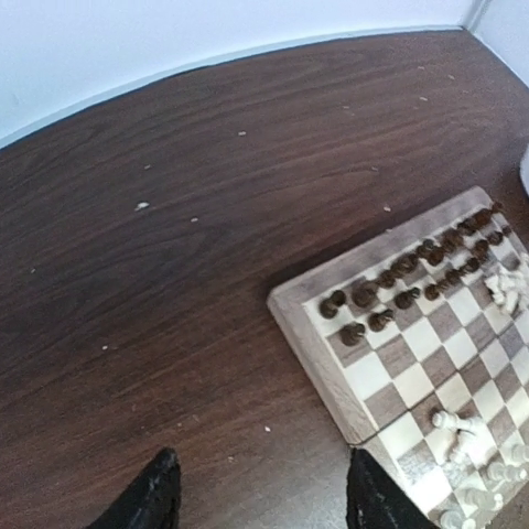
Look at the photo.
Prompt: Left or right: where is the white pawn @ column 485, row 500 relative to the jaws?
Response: right

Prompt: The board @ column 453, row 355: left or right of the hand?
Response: right

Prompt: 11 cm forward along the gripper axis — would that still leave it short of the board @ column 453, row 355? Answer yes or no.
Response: yes

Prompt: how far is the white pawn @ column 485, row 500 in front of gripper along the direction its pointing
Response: 8.2 cm

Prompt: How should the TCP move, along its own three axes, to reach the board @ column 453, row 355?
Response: 16.8 cm right / 9.9 cm down / 17.9 cm forward

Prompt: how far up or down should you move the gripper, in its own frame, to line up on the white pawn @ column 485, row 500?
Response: 19.6 cm down

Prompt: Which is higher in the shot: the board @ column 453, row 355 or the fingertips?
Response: the board @ column 453, row 355

